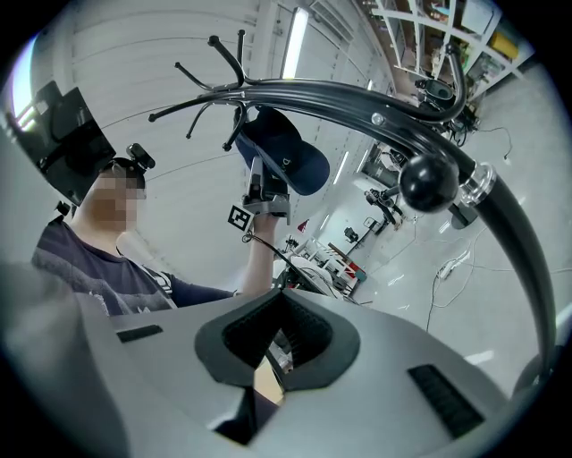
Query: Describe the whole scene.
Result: A person in a dark patterned T-shirt, wearing a device on their head, holds a gripper up to a dark blue cap by a black coat rack. The grey body and dark jaws of another gripper fill the bottom of the view. Behind them is a workshop-like room with a pale floor, loose cables, equipment and shelves.
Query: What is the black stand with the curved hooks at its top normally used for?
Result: Hanging hats and coats
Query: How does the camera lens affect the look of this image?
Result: It gives a wide fisheye view that bends straight lines and leaves the corners dark.
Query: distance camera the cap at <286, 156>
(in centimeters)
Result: 29.7
